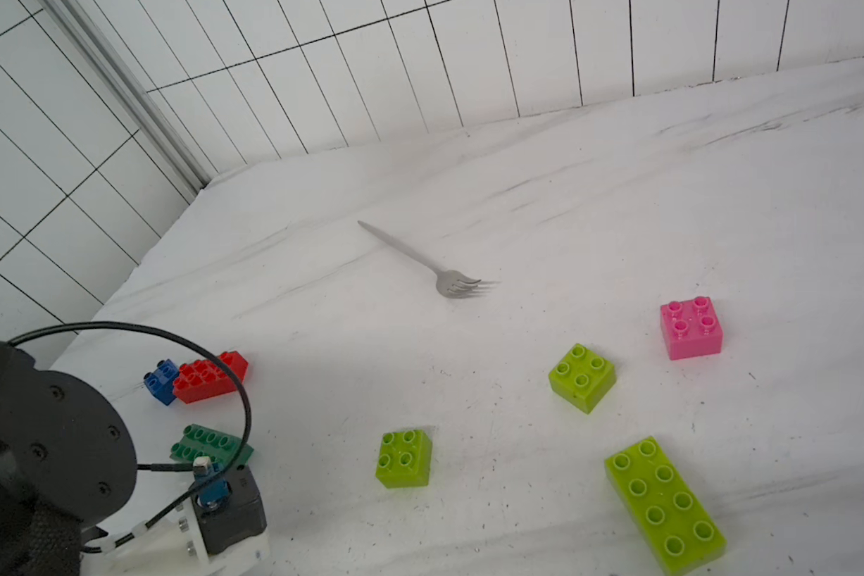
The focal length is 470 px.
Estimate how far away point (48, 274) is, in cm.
65.3
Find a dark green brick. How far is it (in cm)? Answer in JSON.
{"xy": [209, 445], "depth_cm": 39.1}
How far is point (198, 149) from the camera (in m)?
0.794
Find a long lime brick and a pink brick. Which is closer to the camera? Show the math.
Long lime brick: pixel (667, 508), depth ~ 25.2 cm
Pink brick: pixel (691, 329), depth ~ 31.1 cm
Depths: 25.2 < 31.1
Closer: long lime brick
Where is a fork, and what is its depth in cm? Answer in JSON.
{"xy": [424, 262], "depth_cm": 47.3}
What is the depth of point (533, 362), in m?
0.361
